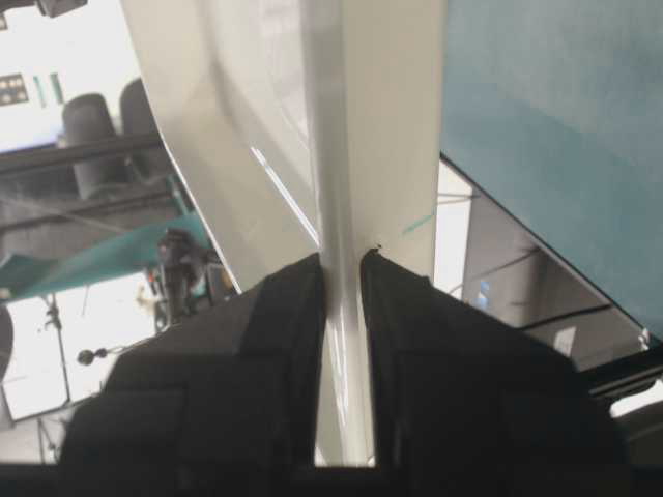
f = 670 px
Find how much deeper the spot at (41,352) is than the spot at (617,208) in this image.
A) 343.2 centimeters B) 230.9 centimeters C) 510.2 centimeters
B) 230.9 centimeters
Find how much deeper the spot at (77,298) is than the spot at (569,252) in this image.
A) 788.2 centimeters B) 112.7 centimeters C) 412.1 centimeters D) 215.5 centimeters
D) 215.5 centimeters
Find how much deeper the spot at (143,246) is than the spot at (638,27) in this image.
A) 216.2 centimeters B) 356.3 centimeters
A) 216.2 centimeters
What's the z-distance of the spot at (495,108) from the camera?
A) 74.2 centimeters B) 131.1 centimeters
A) 74.2 centimeters
